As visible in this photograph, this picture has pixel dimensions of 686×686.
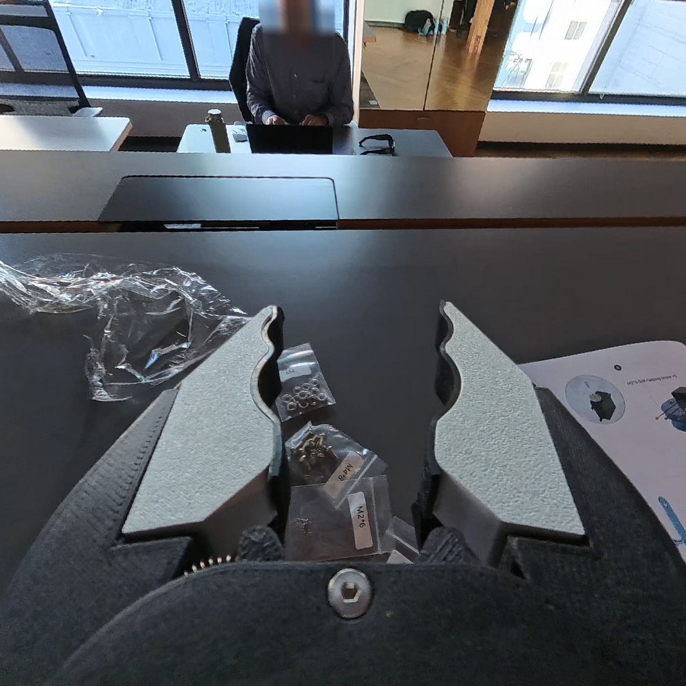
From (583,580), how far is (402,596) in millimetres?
28

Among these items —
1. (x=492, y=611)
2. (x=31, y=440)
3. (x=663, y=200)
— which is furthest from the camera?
(x=663, y=200)

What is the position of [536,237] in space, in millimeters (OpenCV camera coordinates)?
(224, -123, 408)

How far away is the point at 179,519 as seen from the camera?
2.57 inches

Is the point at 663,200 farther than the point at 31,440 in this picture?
Yes

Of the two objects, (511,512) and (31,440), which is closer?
(511,512)

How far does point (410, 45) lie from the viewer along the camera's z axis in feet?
7.468

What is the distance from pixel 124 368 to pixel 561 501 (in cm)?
29.2

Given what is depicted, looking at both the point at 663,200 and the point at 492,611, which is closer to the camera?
the point at 492,611

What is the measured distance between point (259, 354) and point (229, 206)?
0.372 metres

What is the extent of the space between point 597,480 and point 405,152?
1832 mm

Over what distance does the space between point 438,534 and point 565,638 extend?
0.020 meters

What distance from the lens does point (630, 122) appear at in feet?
10.097

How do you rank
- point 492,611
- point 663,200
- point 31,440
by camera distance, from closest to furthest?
point 492,611
point 31,440
point 663,200

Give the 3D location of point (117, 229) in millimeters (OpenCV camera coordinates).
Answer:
(-241, -123, 403)

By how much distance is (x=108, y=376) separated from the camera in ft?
0.896

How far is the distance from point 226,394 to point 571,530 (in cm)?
7.7

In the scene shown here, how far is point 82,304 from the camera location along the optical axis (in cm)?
31.2

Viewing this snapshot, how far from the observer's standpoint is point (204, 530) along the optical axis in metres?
0.064

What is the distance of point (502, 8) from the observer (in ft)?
7.076

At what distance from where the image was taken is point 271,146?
4.542 ft

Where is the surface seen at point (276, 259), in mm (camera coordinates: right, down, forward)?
(-65, -84, 368)

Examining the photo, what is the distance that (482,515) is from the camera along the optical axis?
63 millimetres
